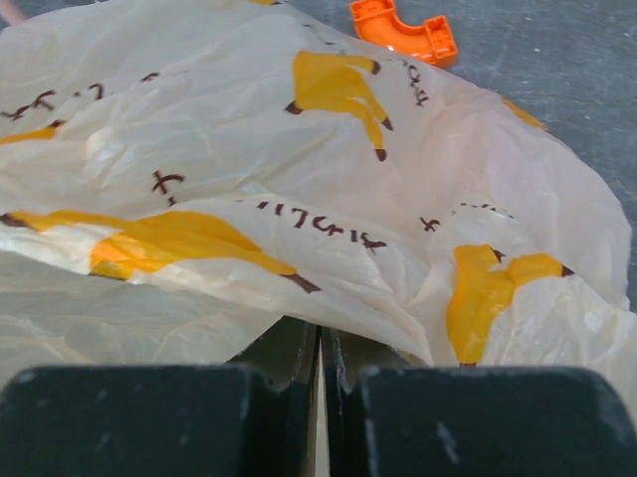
Report the depth value at the surface at (261, 271).
10.4 centimeters
Between the surface at (130, 456) and the surface at (634, 275), which is further from where the shot was taken?
the surface at (634, 275)
I want the depth gap: how far behind the surface at (293, 237) is the surface at (350, 116)?
3.9 centimeters
Tell me how far it is between the surface at (518, 194) and the surface at (261, 271).
12.9 centimeters
Depth of the surface at (167, 422) from the viewer?
3.1 centimeters
How far does the surface at (130, 456) sit from the surface at (634, 275)?
34.3 centimeters
